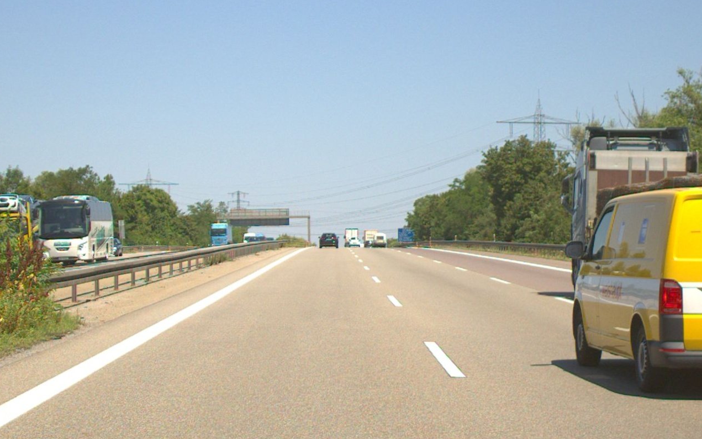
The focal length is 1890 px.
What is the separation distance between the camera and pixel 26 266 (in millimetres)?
26564

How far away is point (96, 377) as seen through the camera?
736 inches

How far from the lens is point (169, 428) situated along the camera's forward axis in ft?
47.0

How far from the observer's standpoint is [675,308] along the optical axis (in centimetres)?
1676

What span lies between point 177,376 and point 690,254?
18.0ft

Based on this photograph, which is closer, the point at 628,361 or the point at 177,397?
the point at 177,397

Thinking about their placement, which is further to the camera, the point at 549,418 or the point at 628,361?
the point at 628,361

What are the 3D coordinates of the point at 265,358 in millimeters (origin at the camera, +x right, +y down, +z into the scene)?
(-992, 1601, 21888)

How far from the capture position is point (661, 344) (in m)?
17.5

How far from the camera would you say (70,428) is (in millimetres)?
14236

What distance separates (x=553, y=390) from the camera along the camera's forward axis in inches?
709

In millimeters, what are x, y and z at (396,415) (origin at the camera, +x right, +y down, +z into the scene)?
(372, 1580, 15347)

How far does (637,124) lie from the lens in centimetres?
4307

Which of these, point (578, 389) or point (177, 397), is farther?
point (578, 389)

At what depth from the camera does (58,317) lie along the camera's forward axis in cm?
2707

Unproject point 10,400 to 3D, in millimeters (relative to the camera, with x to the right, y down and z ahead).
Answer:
(-2956, 1560, 16370)

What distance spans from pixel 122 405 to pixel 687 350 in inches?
194

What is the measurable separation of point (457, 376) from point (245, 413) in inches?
179

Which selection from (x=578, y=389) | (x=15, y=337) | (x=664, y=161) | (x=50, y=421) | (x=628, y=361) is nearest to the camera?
(x=50, y=421)

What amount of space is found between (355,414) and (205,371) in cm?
466

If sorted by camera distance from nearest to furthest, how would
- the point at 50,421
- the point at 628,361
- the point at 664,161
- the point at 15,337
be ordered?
the point at 50,421
the point at 628,361
the point at 15,337
the point at 664,161

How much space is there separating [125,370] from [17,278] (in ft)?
19.3

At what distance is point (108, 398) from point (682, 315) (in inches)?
200
